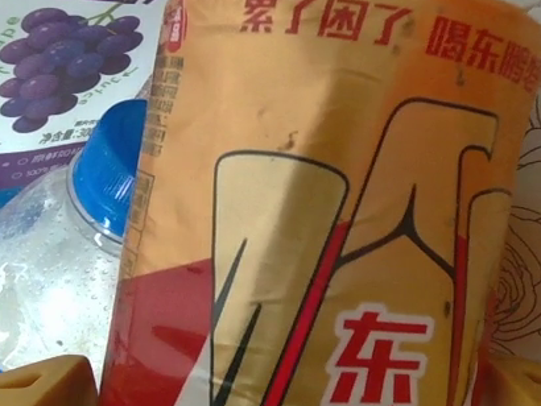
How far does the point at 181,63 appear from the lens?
6.6cm

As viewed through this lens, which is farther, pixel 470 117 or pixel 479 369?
pixel 479 369

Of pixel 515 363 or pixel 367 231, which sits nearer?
pixel 367 231

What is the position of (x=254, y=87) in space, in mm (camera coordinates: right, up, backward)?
(-2, 14, -61)

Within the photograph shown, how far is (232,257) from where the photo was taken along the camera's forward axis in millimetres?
62

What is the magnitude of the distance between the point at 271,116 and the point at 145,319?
0.031 m

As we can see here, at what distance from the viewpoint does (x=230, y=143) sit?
6.2 cm

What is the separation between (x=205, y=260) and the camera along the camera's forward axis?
64 millimetres

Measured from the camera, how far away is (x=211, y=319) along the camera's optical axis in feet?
0.208

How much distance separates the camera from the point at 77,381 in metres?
0.088

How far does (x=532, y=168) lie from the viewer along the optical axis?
0.091m

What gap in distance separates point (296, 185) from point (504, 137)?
2.9cm

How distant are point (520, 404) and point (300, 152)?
0.051 meters

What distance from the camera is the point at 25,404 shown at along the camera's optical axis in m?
0.074

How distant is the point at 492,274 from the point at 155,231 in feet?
0.150

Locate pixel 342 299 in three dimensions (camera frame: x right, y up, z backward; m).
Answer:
(0.009, -0.011, -0.062)

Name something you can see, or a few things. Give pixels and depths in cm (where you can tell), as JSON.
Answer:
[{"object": "blue-capped bottle", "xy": [53, 260]}, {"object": "orange-labelled bottle", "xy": [317, 207], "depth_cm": 6.0}, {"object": "grape-juice bottle", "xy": [40, 75]}]
